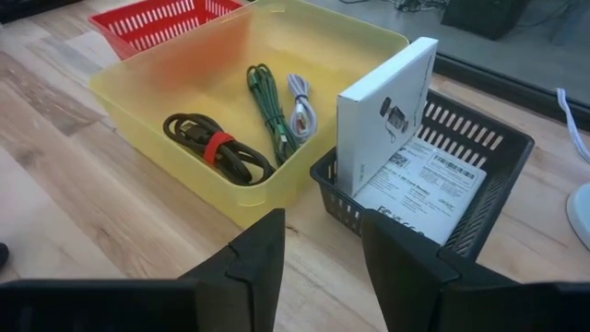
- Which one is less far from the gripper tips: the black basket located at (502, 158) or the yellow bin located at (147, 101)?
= black basket
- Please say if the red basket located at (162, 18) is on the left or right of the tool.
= left
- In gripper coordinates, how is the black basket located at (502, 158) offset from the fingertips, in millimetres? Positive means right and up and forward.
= (+164, -25, +143)
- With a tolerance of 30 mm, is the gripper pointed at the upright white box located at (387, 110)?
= no
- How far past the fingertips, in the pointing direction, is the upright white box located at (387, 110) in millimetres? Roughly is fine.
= 118
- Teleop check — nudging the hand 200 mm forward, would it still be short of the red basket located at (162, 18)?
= yes
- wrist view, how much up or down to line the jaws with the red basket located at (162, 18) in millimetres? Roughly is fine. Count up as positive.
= +102
